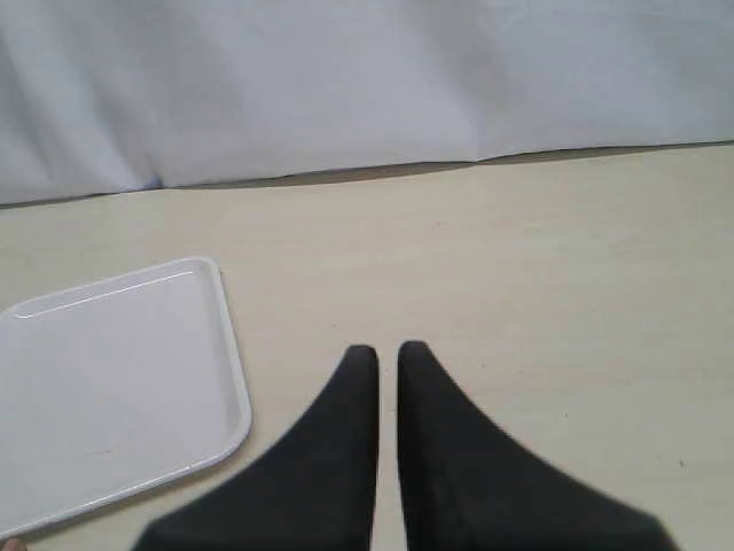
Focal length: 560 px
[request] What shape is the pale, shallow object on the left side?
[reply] A rectangle with rounded corners
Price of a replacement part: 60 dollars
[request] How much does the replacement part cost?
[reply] 60 dollars
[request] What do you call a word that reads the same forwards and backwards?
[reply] A word that reads the same in both directions is called a palindrome.
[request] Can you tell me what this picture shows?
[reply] Two dark gripper fingers point over a light wooden surface with a white tray on the left and a pale sheet of material behind.
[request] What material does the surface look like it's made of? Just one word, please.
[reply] Wood
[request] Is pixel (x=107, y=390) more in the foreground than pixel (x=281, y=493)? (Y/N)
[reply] N.
